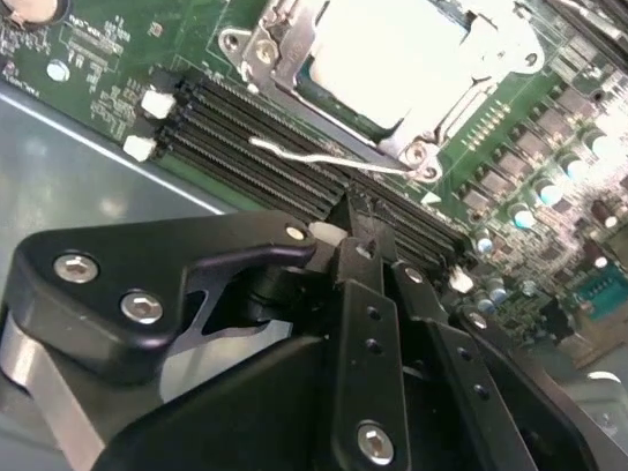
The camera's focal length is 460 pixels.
[request] The point at (260, 279) is it farther from camera than the cpu cover at (288, 15)?
[reply] No
[request] What's the depth to the point at (204, 339)? Give it in centimetres. Reply in plain English.
[reply] The picture puts the point at (204, 339) at a depth of 9.9 cm.
[request] Compared with the point at (132, 276), is the point at (333, 260) farther from the camera?
[reply] Yes
[request] Camera-wise, the point at (418, 326) or the point at (580, 14), which is closer? Reply in plain English.
[reply] The point at (418, 326) and the point at (580, 14) differ in depth, and the closer of them is the point at (418, 326).
[request] Straight-line distance, the point at (322, 110) to the cpu cover at (288, 15)? Give it in centimetres. Reply in plain English.
[reply] A string stretched from the point at (322, 110) to the cpu cover at (288, 15) would measure 3.6 cm.
[request] Report the depth value at the point at (322, 110). Give it in centimetres. Reply in plain English.
[reply] From the viewpoint of this photo, the point at (322, 110) is 17.9 cm away.
